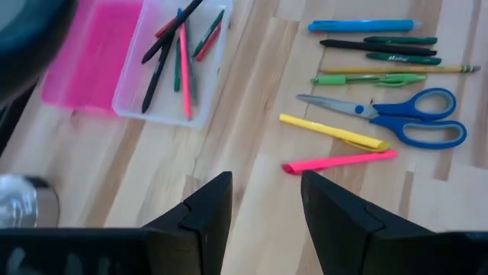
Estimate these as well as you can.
The yellow pen at <368, 143>, when compared with the green pen at <217, 20> in the photo, sits on the right.
Left/right direction to push the pink pen at <293, 168> to the yellow pen at <368, 143>: right.
Along the image's vertical axis, the green pen at <217, 20> is displaced from the pink pen at <293, 168> in this direction: up.
Along the image's vertical axis, the yellow pen at <368, 143> is displaced from the green pen at <217, 20> in this direction: down.
